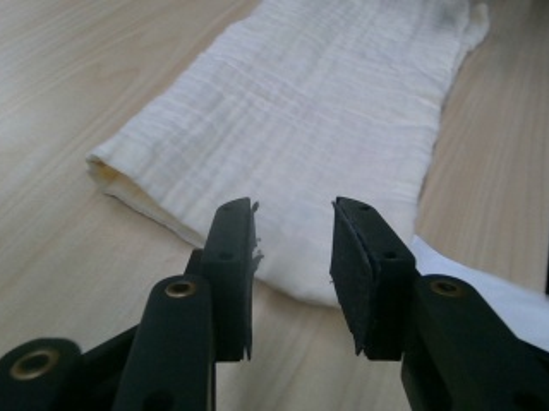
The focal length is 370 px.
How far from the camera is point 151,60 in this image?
225mm

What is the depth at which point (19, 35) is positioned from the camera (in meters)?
0.226

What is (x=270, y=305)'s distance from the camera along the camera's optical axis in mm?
150

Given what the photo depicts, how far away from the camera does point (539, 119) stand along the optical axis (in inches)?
9.29

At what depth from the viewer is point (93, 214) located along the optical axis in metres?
0.163

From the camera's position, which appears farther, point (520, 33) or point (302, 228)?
point (520, 33)

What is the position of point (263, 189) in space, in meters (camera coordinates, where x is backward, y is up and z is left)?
(-0.181, 0.008, 0.006)

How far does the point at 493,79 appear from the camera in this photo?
0.253m

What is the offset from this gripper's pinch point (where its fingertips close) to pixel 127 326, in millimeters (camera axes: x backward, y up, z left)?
(-25, -38, 60)

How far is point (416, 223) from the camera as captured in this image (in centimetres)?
18.1

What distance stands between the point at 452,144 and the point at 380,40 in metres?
0.098

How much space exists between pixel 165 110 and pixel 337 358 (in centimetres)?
13.8

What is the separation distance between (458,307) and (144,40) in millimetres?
240

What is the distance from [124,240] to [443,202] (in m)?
0.153

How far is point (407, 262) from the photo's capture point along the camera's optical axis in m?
0.075

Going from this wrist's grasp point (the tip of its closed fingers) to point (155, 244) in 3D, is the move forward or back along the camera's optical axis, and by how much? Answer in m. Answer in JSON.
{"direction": "forward", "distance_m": 0.045}

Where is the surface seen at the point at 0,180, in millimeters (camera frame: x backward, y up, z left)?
(-166, 12, 127)

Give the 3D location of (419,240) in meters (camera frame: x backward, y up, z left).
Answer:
(-0.175, -0.016, -0.067)

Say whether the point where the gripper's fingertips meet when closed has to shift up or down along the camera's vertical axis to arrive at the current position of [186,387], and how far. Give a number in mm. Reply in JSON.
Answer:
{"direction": "down", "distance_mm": 16}

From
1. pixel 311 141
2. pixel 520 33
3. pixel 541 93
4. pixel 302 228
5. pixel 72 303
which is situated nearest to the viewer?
pixel 72 303

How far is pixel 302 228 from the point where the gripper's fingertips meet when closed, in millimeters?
58

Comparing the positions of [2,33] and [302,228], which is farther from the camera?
[2,33]

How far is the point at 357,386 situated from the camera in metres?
0.137

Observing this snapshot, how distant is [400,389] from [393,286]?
0.084 m

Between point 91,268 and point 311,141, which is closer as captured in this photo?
point 91,268

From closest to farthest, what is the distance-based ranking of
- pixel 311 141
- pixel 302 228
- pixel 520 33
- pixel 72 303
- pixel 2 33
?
pixel 72 303
pixel 302 228
pixel 311 141
pixel 2 33
pixel 520 33
